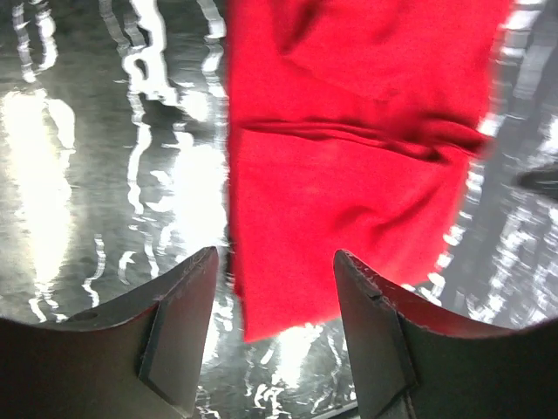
Which one's further back, point (105,199) or point (33,92)? Tell me briefly.
Of point (105,199) and point (33,92), the more distant from the viewpoint is point (105,199).

Point (460,39) closer than point (17,202)? Reply YES or NO.
NO

At what distance from the camera does point (144,138) appear? Tell me briefly.
In camera coordinates, point (144,138) has a depth of 216 millimetres.

Find the distance between point (204,363) and the camera. Tell me briefly.
Point (204,363) is at a depth of 316 millimetres.

Please report the distance between the lens and point (374,63). Tell me briefly.
From the viewpoint of this photo, point (374,63) is 240 millimetres away.

How far off is point (33,92) from point (144,138)? Tell me briefly.
The 3D distance between point (144,138) and point (33,92) comes to 61 millimetres.

